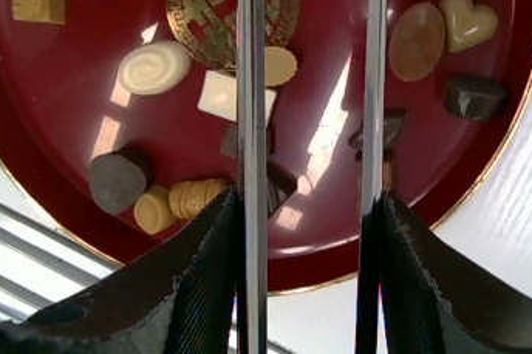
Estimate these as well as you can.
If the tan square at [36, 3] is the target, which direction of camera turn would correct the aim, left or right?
left
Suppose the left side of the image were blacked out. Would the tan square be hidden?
yes
